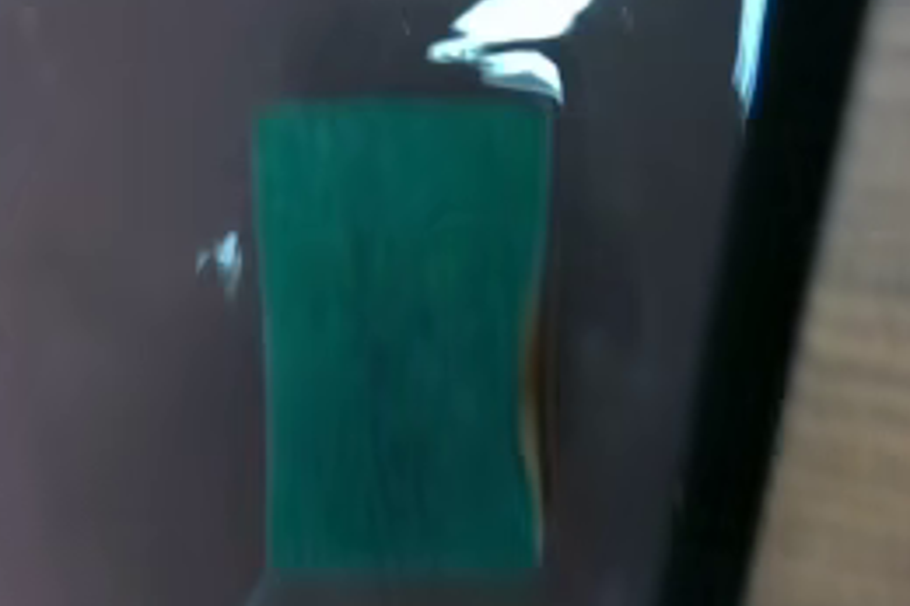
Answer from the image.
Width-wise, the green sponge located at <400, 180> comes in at 5 cm.
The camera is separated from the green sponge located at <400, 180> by 21 cm.
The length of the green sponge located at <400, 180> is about 10 cm.
